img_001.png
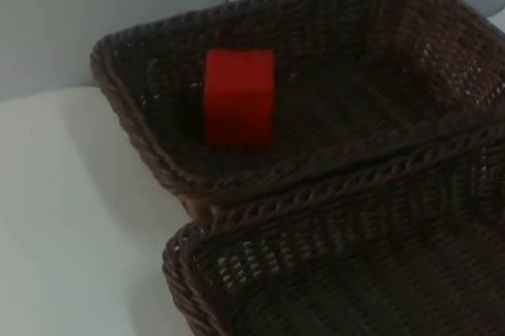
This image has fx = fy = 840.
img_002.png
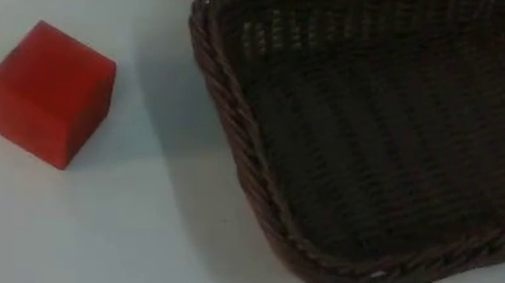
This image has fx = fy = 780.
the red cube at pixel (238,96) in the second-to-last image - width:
0.05 meters
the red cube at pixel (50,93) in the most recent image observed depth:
0.40 meters
